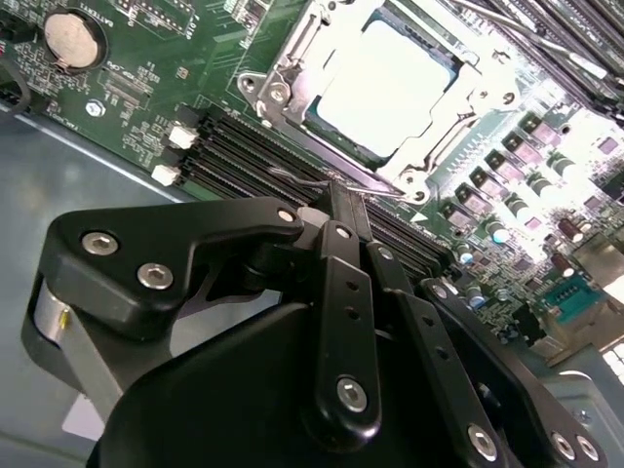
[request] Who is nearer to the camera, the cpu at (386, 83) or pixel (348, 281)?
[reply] Pixel (348, 281), it seems.
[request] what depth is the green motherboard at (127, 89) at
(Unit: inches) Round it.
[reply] Depth: 7 in.
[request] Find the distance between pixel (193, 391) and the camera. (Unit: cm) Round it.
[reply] The camera is 6 cm from pixel (193, 391).
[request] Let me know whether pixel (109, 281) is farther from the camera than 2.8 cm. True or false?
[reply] true
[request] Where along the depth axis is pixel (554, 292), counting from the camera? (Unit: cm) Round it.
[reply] 22 cm, roughly.
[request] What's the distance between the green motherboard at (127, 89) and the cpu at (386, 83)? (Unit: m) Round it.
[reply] Around 0.11 m, point to point.
